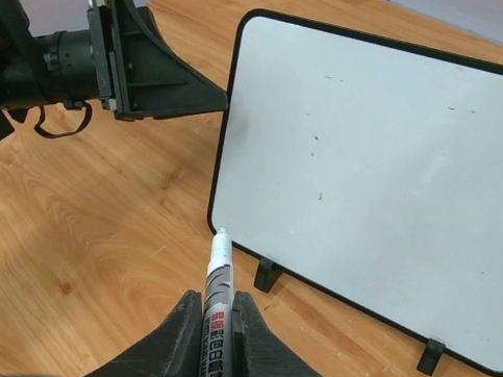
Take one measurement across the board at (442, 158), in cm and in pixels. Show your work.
Physical span ≈ 20.9 cm
Opposite edges: (403, 330), (466, 58)
Span in the image = √((466 − 403)² + (330 − 58)²) = 279 px
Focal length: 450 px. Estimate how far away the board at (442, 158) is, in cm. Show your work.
Depth = focal length × physical span ÷ span in the image = 450 × 20.9 ÷ 279 = 33.7 cm
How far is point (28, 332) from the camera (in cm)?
45.1
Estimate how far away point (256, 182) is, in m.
0.404
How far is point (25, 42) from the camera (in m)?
0.341
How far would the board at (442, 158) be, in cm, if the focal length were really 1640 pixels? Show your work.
Depth = focal length × physical span ÷ span in the image = 1640 × 20.9 ÷ 279 = 122.9 cm
